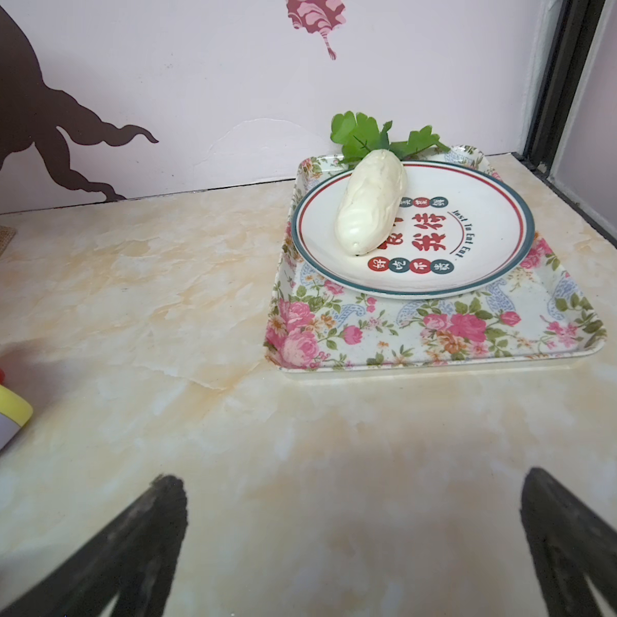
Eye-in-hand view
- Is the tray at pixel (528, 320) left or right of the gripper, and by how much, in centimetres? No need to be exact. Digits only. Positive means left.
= -12
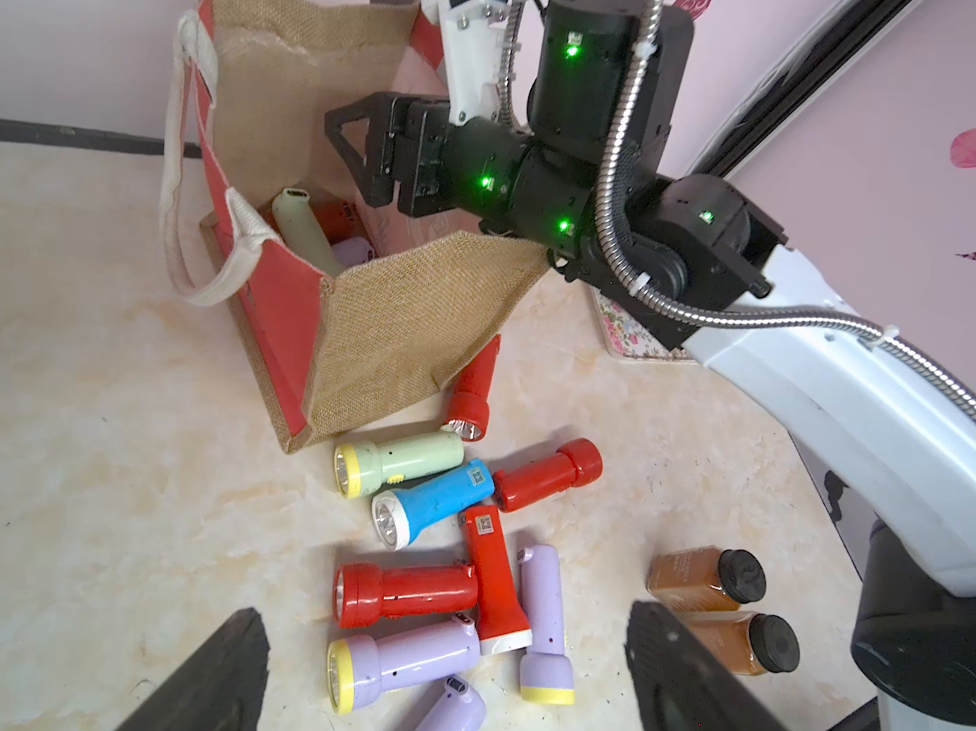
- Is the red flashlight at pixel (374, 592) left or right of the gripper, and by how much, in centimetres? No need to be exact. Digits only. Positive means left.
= 5
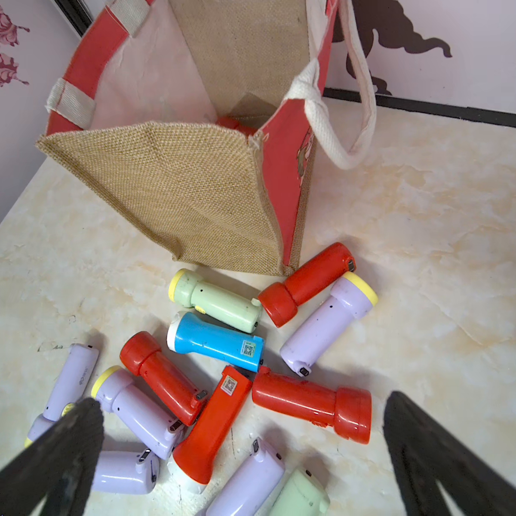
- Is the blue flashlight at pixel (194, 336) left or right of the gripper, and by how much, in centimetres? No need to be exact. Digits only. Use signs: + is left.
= 6
